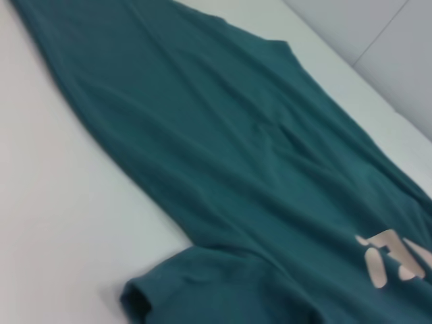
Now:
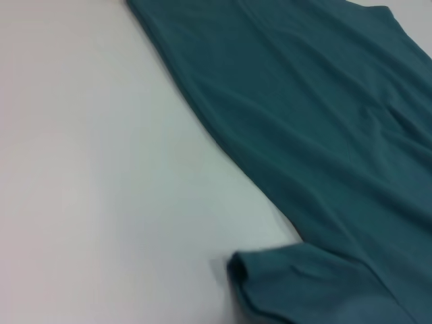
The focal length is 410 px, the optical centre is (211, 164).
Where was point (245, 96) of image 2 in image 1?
[133, 99]
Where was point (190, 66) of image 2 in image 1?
[74, 64]
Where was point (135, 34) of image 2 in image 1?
[13, 26]
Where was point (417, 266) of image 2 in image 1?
[296, 270]
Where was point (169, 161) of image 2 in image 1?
[29, 152]
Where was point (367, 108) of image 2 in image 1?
[260, 124]
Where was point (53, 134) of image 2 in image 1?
out of view
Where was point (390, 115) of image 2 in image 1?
[281, 132]
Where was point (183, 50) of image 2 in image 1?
[69, 49]
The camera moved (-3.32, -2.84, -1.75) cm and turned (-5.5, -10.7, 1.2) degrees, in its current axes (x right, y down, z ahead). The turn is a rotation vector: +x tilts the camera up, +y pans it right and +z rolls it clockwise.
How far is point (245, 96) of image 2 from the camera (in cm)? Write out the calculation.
Match in image 1: (133, 99)
Lens distortion: small
Without the rotation = (133, 99) rotated by (5.5, 10.7, -1.2) degrees = (208, 60)
Parallax in x = 208 - 245 = -37 px
Pixels from centre = 208 - 211 = -3 px
Depth = (focal length * move right - pixels from centre * move ahead) / parallax = (410 * (-3.32) - (-3) * (-1.75)) / (-37) = (-1361.2 - 5.25) / (-37) = -1366.45 / (-37) = 36.9 cm
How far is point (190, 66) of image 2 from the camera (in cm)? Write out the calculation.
Match in image 1: (74, 64)
Lens distortion: small
Without the rotation = (74, 64) rotated by (5.5, 10.7, -1.2) degrees = (150, 29)
Parallax in x = 150 - 190 = -40 px
Pixels from centre = 150 - 211 = -61 px
Depth = (focal length * move right - pixels from centre * move ahead) / parallax = (410 * (-3.32) - (-61) * (-1.75)) / (-40) = (-1361.2 - 106.75) / (-40) = -1467.95 / (-40) = 36.7 cm
